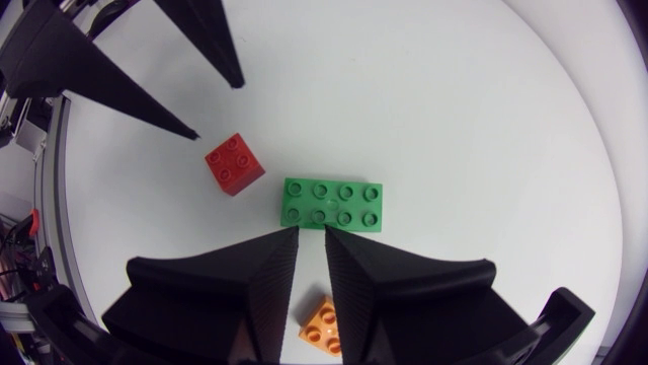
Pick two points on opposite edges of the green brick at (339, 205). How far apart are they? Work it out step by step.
Real size ≈ 6.2 cm
Edge pixels: (282, 202), (380, 208)
Size in the image = √((380 - 282)² + (208 - 202)²) = 98 px
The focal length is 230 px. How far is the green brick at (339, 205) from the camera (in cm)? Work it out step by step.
Distance = focal length × real size / size in the image = 230 × 6.2 / 98 = 14.6 cm
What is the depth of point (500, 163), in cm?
16.7
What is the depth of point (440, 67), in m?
0.20
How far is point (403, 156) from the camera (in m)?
0.17
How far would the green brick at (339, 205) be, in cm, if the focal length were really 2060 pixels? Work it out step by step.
Distance = focal length × real size / size in the image = 2060 × 6.2 / 98 = 130.3 cm
